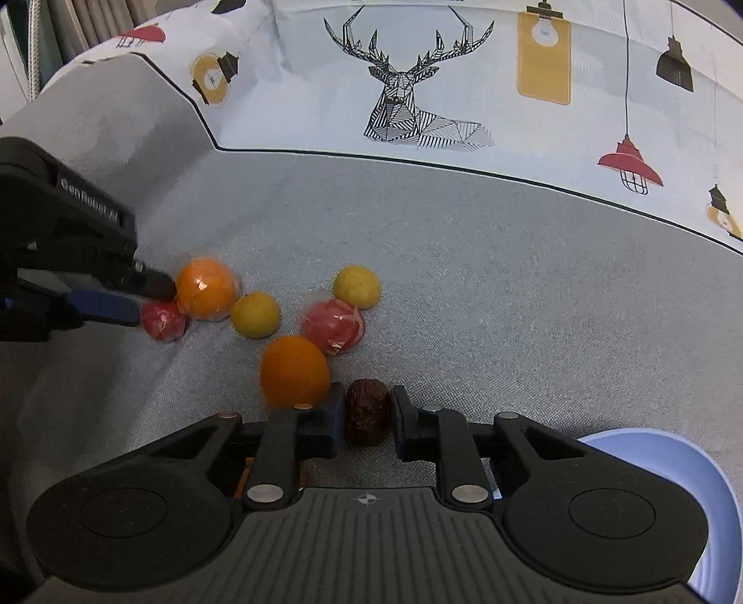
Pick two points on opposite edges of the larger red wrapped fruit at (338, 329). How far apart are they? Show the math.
Actual span ≈ 3.1 cm
Opposite edges: (310, 306), (356, 344)
Span in the image = √((356 - 310)² + (344 - 306)²) = 60 px
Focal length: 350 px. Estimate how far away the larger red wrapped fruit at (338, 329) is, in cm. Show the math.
Distance from the camera = focal length × actual span / span in the image = 350 × 3.1 / 60 = 18.1 cm
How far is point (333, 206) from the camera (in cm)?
25.8
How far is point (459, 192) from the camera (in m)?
0.258
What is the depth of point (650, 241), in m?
0.215
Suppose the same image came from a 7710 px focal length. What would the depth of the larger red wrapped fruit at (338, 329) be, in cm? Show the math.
Distance from the camera = focal length × actual span / span in the image = 7710 × 3.1 / 60 = 398.4 cm
